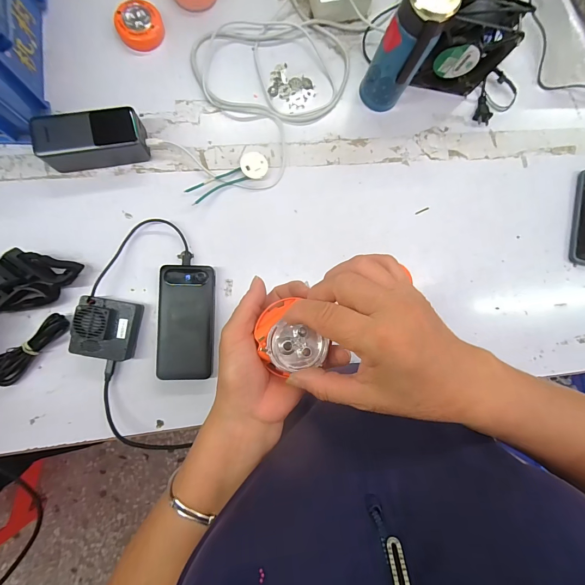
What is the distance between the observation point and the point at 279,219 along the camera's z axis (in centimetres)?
47.5

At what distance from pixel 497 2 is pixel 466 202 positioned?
25.6 cm

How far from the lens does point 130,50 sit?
1.544ft

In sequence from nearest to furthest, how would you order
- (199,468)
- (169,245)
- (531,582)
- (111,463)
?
1. (531,582)
2. (199,468)
3. (169,245)
4. (111,463)

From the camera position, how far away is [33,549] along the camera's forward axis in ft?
3.491

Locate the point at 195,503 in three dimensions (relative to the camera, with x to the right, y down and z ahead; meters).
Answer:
(-0.073, 0.160, 0.238)

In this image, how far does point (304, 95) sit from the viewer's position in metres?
0.497

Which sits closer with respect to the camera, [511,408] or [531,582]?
[531,582]

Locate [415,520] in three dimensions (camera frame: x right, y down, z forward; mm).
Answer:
(74, 138, 190)

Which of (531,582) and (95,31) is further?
(95,31)

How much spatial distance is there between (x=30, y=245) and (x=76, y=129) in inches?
6.82

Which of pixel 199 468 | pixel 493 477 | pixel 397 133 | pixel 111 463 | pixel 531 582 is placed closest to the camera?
pixel 531 582

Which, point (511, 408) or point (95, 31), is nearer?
point (511, 408)

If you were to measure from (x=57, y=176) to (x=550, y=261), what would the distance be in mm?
787

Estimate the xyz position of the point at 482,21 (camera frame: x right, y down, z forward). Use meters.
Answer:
(0.258, -0.368, 0.425)

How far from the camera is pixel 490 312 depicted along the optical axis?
0.508 m

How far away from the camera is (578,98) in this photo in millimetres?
548

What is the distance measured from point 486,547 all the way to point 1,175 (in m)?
0.663

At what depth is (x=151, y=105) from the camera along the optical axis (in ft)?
1.543

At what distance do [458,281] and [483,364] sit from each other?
33.8 centimetres

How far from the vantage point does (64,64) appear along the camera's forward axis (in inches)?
18.34

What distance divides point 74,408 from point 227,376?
33.1 cm

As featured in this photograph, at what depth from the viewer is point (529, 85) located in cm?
54.2
